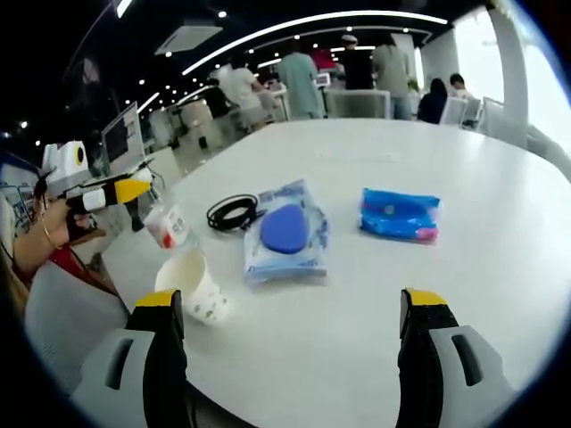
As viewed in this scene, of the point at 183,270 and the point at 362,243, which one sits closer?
the point at 183,270

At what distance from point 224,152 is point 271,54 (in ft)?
15.389

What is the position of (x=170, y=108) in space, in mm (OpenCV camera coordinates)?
(-3115, -2693, 3711)

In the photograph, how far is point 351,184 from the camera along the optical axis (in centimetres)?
38.5

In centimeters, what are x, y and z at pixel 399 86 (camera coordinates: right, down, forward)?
(108.2, -123.3, 133.2)

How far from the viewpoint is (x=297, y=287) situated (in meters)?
0.219

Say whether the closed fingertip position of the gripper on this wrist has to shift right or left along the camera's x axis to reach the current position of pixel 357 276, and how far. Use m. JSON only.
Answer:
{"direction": "right", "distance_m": 0.072}

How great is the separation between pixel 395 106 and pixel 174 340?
2.169m

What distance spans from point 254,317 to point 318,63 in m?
3.397

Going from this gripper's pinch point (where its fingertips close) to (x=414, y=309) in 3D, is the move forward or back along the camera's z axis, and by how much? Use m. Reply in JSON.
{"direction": "back", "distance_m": 0.055}

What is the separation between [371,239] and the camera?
25.5cm

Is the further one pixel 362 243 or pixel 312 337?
pixel 362 243

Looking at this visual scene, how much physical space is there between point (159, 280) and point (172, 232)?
0.282 feet

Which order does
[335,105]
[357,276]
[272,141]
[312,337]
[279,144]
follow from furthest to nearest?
[335,105], [272,141], [279,144], [357,276], [312,337]

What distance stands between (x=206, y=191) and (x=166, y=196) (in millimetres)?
287

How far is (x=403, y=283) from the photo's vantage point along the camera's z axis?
18.6cm

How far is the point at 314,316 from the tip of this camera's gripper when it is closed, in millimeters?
85

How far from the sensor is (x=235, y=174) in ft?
1.831

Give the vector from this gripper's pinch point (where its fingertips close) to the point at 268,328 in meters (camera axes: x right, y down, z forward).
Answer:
(-0.034, 0.075, 0.052)

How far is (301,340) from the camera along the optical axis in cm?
16.3

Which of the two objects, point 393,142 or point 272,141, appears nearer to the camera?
point 393,142

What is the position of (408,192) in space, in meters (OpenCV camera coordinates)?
(0.237, -0.037, 0.325)

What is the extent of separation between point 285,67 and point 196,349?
2.251 meters

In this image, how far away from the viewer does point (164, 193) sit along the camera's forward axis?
0.227 m

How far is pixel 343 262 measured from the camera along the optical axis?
23.6 centimetres

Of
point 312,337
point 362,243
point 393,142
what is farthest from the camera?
point 393,142

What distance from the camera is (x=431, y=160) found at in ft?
1.348
